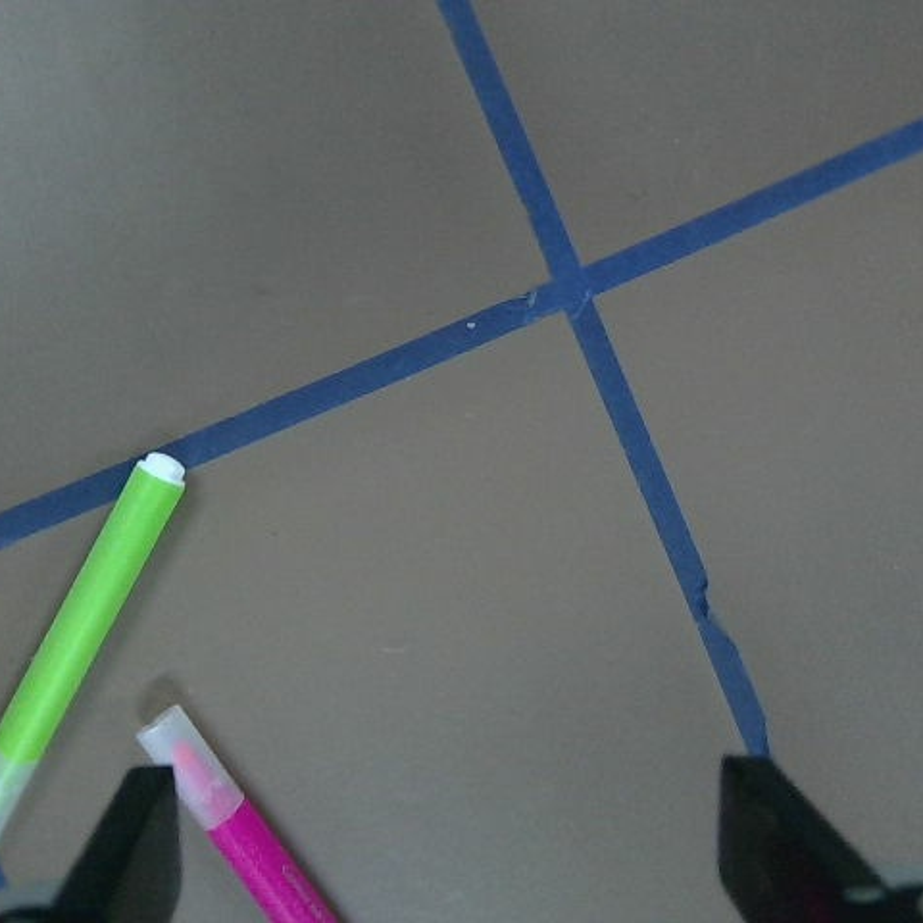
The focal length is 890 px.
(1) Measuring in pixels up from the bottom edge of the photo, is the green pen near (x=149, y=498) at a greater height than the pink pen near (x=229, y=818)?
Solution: yes
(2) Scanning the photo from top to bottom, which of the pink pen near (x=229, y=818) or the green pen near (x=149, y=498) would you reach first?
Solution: the green pen
